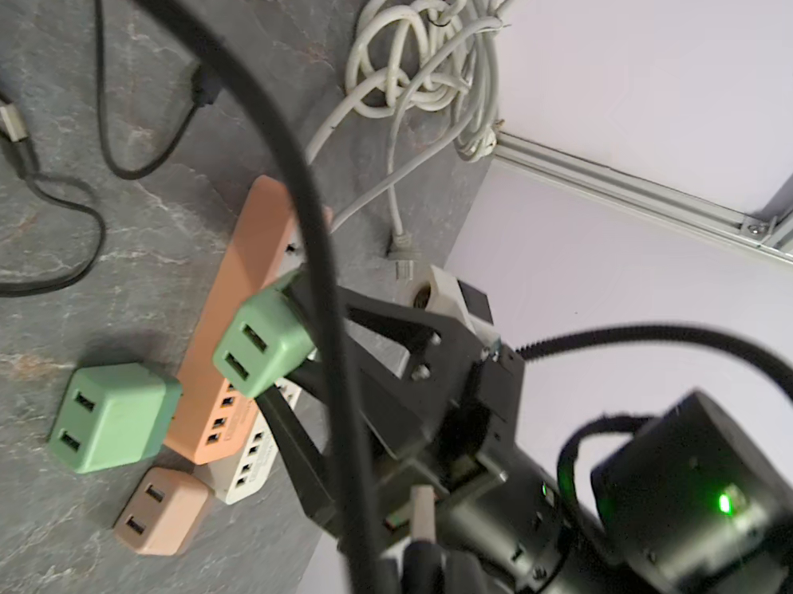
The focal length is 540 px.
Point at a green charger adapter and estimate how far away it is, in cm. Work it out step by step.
Pixel: (261, 346)
Edge pixels: (244, 303), (294, 368)
Size in the image = sqrt((294 - 244)^2 + (368 - 303)^2) = 82 px
Real size: about 3.0 cm
Depth = focal length * real size / size in the image = 540 * 3.0 / 82 = 19.8 cm
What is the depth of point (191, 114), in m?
0.25
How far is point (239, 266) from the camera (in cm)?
30.6
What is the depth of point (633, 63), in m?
0.58
